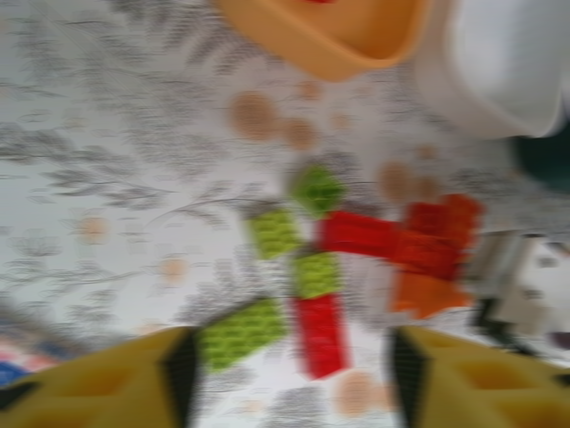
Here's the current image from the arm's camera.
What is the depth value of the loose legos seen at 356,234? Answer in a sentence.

The distance between the lens and the loose legos seen at 356,234 is 11.1 inches.

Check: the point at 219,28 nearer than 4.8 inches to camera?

nope

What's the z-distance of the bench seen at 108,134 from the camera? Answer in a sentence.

From the viewpoint of this photo, the bench seen at 108,134 is 9.0 inches away.

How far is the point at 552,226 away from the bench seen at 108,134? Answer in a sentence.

As the crow flies, the point at 552,226 to the bench seen at 108,134 is 19.7 inches.

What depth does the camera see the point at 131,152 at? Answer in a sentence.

The scene depth at the point at 131,152 is 9.3 inches.

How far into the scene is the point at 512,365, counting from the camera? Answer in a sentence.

The estimated depth of the point at 512,365 from the camera is 2.6 inches.

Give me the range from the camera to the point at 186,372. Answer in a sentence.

The estimated depth of the point at 186,372 from the camera is 3.2 inches.

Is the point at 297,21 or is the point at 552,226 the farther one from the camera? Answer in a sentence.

Depth comparison of the point at 297,21 and the point at 552,226: the farther is the point at 552,226.

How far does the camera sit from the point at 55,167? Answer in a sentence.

Along the camera's viewing axis, the point at 55,167 is 8.5 inches out.

